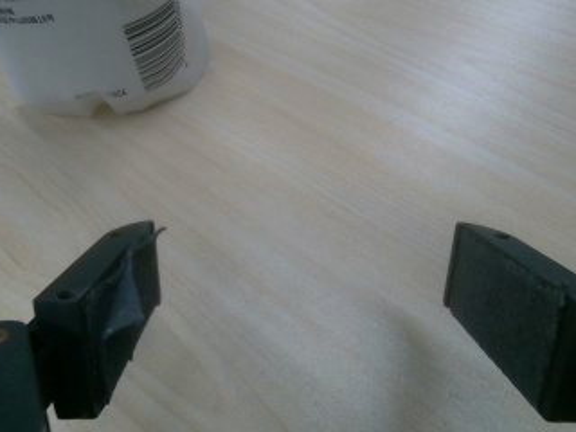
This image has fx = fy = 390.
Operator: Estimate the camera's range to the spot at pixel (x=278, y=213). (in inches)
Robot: Approx. 5.6 inches.
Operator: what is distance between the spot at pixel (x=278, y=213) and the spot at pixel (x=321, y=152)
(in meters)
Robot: Approx. 0.035 meters.
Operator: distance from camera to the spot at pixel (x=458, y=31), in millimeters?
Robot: Approx. 205 millimeters.
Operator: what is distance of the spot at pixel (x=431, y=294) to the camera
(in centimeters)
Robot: Approx. 12.6 centimeters.
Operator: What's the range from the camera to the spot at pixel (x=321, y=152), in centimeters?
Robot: Approx. 15.9 centimeters.
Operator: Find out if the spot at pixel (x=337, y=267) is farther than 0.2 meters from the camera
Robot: No.
